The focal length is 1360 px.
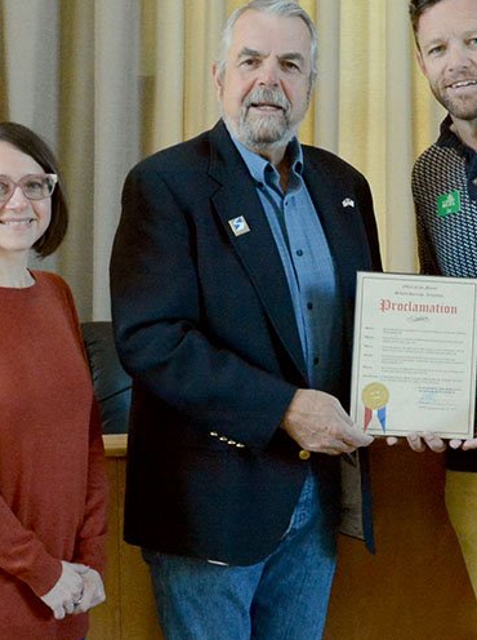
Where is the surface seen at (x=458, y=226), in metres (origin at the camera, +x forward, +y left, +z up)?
(2.35, -0.38, 0.16)

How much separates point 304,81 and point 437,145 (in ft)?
0.97

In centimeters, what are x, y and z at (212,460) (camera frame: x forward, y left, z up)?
(221, 4, -23)

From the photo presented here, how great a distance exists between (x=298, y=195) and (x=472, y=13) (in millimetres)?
415

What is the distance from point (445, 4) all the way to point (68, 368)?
877mm

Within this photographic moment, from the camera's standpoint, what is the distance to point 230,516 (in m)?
2.20

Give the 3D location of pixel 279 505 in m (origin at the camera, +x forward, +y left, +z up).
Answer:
(2.22, -0.07, -0.30)

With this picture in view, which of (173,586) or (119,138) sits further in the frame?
(119,138)

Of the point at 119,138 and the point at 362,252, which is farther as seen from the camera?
the point at 119,138

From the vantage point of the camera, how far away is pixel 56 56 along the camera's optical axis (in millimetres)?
4540

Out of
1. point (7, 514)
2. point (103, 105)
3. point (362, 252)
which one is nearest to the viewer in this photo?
point (7, 514)

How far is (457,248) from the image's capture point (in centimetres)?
235

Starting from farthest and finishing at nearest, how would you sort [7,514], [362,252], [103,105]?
1. [103,105]
2. [362,252]
3. [7,514]

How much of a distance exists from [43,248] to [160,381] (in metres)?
0.30

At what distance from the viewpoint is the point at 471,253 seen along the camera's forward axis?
7.64 feet

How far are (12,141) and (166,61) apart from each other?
8.09 feet

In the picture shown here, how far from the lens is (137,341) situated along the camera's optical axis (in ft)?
7.15

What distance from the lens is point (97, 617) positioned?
251 centimetres

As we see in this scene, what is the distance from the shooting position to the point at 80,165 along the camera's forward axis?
4.58 metres

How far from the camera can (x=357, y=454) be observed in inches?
92.5

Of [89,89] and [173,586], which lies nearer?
[173,586]

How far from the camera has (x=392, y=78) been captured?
181 inches

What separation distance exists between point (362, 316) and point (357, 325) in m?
0.02
